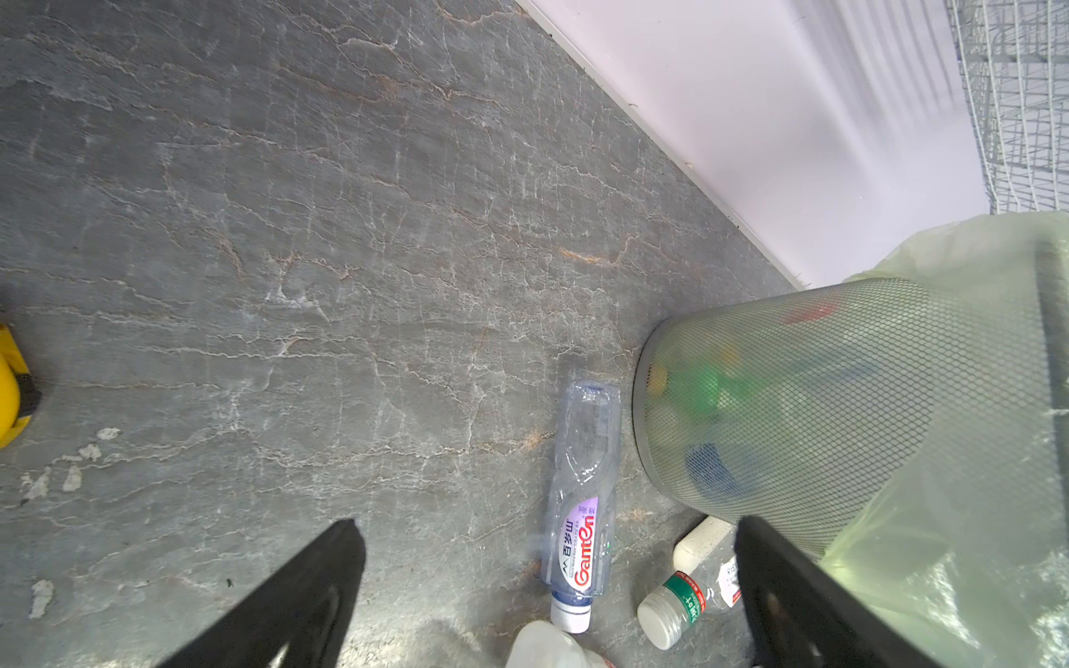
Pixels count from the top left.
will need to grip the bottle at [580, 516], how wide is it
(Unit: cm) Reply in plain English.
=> The real width of the bottle at [580, 516] is roughly 5.3 cm.
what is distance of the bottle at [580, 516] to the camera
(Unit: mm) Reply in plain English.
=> The z-distance from the camera to the bottle at [580, 516] is 295 mm.
